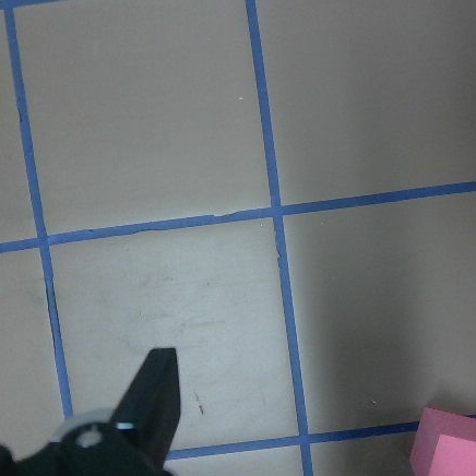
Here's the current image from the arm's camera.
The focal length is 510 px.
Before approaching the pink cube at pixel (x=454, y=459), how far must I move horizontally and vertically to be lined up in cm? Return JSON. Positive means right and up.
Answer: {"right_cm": 12.8, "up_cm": -22.6}
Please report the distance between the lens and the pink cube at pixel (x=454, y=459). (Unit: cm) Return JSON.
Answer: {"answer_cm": 46.4}
